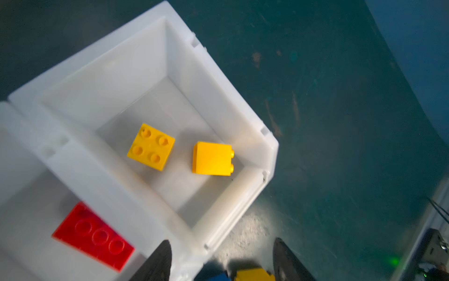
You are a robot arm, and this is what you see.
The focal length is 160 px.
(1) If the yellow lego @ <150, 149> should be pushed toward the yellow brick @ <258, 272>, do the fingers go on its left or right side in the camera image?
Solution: left
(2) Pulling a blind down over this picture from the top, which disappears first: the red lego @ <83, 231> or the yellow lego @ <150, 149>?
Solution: the yellow lego
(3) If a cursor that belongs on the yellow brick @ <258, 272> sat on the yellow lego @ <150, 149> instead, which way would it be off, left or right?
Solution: left
